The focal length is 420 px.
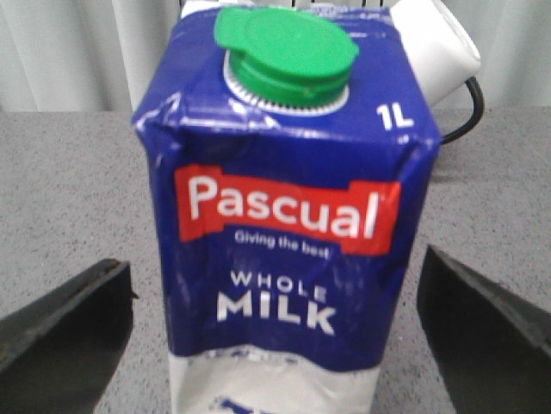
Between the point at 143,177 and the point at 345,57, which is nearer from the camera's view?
the point at 345,57

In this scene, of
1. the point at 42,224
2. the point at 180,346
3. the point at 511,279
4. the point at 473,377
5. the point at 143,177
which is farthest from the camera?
the point at 143,177

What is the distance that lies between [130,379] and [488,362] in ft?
0.734

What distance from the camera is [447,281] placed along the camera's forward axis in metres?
0.094

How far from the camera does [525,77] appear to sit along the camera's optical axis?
1.859ft

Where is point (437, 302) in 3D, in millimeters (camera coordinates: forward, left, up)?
(97, -37, -26)

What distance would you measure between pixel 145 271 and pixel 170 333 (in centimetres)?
20.0

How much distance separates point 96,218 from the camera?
1.208 feet

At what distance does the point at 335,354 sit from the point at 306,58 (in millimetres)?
88

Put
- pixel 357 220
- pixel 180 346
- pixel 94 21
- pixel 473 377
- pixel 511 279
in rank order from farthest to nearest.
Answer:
pixel 94 21, pixel 511 279, pixel 180 346, pixel 357 220, pixel 473 377

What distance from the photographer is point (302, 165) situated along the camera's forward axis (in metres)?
0.099

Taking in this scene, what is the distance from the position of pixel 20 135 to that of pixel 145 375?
365 mm

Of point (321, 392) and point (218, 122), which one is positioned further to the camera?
point (321, 392)

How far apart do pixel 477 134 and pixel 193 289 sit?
1.564 ft

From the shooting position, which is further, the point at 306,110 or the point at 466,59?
the point at 466,59

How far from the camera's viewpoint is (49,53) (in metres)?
0.499

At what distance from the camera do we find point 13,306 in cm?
29.1

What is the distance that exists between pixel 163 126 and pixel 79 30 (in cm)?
48.0

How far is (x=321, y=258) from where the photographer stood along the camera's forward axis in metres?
0.112

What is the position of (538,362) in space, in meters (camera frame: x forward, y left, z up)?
(0.067, -0.042, -0.028)

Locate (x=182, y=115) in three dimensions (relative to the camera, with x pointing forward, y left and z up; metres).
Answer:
(0.097, 0.022, 0.017)

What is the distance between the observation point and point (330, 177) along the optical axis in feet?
0.328

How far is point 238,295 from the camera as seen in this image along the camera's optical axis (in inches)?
4.83
